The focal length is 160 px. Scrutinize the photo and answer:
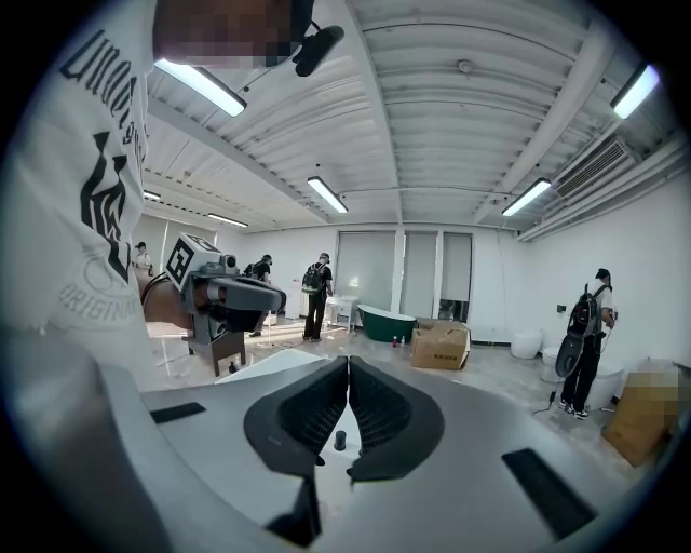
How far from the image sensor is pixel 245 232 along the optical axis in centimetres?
562.2

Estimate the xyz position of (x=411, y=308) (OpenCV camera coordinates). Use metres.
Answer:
(1.569, 0.761, 3.884)

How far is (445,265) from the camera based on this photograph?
363.7 centimetres

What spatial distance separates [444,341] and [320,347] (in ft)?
6.97

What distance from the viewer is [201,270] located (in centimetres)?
20.4

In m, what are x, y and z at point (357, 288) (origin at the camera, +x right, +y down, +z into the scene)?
(0.240, 0.296, 4.325)

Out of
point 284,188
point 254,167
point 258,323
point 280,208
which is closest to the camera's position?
point 258,323

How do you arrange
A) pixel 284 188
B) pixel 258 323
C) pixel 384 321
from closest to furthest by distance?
pixel 258 323
pixel 284 188
pixel 384 321

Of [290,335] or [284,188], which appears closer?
[284,188]

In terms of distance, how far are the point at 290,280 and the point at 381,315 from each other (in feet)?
9.99

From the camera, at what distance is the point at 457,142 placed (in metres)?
1.39

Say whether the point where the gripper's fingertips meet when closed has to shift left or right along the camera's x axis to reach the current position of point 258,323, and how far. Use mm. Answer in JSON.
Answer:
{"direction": "left", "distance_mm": 156}

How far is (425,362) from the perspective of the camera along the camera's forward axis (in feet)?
7.36

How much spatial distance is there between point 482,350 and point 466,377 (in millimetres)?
1449

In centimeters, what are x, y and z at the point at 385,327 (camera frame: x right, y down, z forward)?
(76.8, 103.6, 325.9)

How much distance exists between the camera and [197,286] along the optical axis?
7.92 inches

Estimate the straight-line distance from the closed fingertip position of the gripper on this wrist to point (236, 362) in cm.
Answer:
238.5

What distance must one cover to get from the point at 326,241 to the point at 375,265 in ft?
5.03

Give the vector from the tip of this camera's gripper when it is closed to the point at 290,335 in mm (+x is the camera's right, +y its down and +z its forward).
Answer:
(-1227, 1173, 3159)

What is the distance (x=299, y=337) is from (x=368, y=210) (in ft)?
10.77

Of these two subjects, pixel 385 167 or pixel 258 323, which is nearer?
pixel 258 323

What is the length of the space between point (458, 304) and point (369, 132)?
3.91 m

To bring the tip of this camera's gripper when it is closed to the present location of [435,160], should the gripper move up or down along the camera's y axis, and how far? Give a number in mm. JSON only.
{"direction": "up", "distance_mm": 1665}

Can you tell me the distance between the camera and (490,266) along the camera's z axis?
311.3cm

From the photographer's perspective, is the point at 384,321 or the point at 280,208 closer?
the point at 384,321

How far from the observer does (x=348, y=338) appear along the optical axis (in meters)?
3.43

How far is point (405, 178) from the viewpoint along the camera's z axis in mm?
2360
